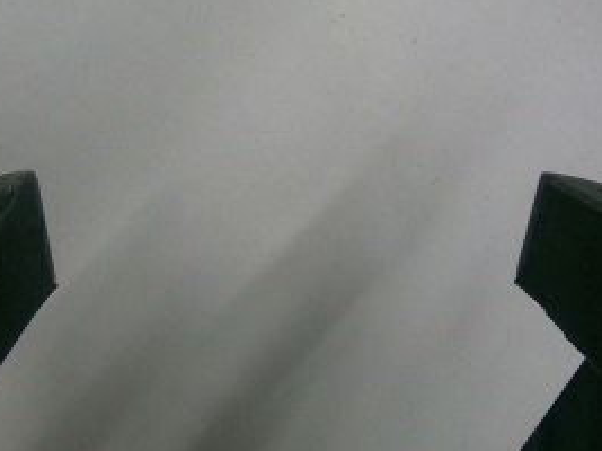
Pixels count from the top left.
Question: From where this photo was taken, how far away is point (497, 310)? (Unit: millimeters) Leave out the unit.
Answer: 146

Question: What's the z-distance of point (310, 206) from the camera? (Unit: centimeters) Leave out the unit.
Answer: 13

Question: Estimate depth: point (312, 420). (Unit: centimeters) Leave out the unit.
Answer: 13

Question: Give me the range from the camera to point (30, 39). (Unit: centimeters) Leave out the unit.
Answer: 11

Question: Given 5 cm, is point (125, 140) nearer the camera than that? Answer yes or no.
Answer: no

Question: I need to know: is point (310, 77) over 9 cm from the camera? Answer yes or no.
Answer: yes

